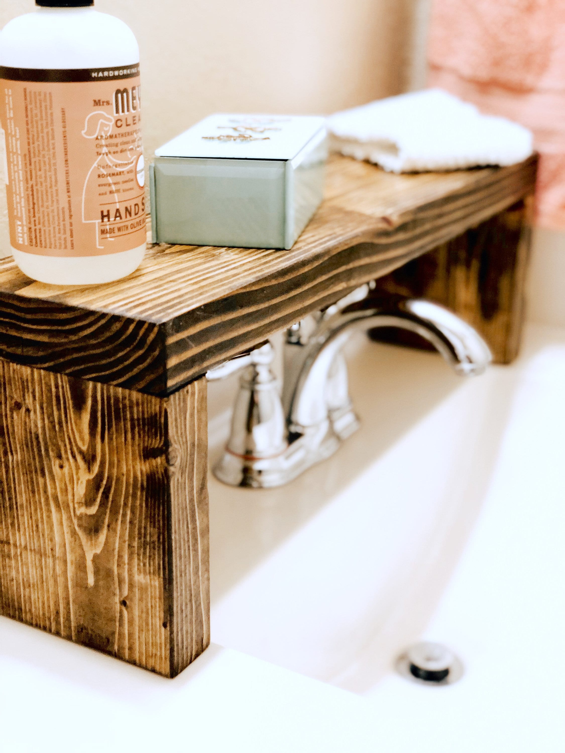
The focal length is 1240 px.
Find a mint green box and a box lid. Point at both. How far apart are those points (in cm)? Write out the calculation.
Mint green box: pixel (239, 181), depth ≈ 66.3 cm
Box lid: pixel (244, 138), depth ≈ 70.9 cm
Gap across the image ≈ 3.2 cm
Depth gap = 70.9 - 66.3 = 4.6 cm
Distance = sqrt(gap across the image^2 + depth gap^2) = sqrt(3.2^2 + 4.6^2) = 5.6 cm
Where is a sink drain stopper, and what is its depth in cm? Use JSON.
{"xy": [430, 664], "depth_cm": 79.6}
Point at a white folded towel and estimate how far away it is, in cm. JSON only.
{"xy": [427, 134], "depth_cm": 93.7}
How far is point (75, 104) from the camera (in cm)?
58.7
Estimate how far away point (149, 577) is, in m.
0.630
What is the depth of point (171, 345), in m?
0.585
